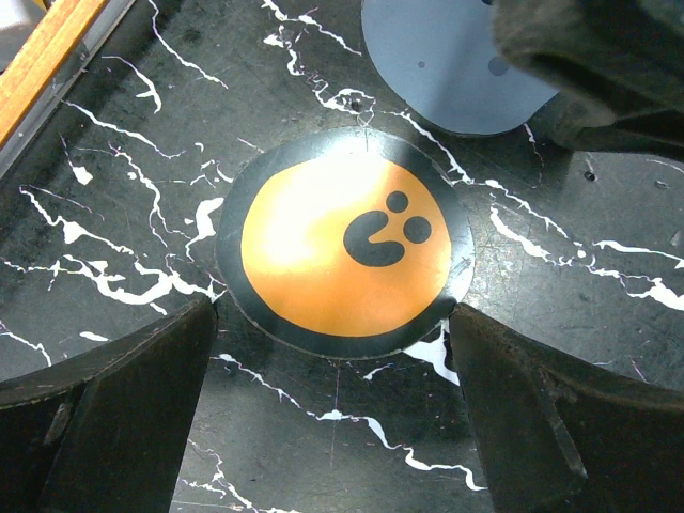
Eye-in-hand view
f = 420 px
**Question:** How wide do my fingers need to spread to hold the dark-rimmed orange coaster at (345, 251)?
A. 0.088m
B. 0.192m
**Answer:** A. 0.088m

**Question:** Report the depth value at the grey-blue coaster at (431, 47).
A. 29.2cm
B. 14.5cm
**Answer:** B. 14.5cm

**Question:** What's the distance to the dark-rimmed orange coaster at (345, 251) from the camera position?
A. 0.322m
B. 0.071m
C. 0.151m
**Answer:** C. 0.151m

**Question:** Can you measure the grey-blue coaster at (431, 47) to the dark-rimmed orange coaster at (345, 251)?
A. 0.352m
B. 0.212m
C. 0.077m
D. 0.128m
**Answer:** C. 0.077m

